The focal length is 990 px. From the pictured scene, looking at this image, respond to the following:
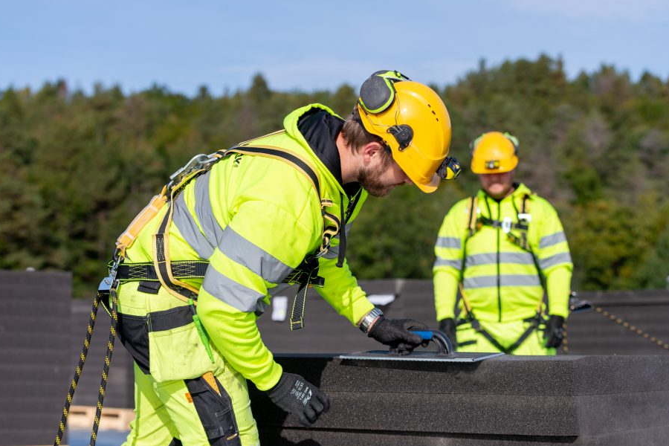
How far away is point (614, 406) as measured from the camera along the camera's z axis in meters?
3.47

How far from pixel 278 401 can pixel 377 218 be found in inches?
2985

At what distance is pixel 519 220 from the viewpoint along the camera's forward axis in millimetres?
6228

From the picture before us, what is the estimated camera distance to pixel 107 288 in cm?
370

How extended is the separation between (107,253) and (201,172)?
7669 centimetres

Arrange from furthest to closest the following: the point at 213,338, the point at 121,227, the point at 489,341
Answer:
the point at 121,227
the point at 489,341
the point at 213,338

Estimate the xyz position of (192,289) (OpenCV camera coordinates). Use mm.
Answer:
(-502, 235, 3492)

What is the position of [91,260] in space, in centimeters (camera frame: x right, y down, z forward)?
(-1868, 289, 7640)

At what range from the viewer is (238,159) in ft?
11.4

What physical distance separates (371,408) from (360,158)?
36.9 inches

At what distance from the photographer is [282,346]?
1098 centimetres

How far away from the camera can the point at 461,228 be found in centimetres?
638

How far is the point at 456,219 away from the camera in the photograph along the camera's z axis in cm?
640

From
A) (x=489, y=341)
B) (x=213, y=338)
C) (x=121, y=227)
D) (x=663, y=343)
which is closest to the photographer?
(x=213, y=338)

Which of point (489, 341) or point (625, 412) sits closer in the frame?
point (625, 412)

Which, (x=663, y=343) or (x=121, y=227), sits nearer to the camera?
(x=663, y=343)

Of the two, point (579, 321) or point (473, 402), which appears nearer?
point (473, 402)

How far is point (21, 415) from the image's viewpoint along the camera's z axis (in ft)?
25.7

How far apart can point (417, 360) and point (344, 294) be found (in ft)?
1.93

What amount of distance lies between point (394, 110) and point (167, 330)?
43.4 inches

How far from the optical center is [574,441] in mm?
3300

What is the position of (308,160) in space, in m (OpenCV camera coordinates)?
(-0.09, -0.21, 3.37)

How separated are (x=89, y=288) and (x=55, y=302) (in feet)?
226
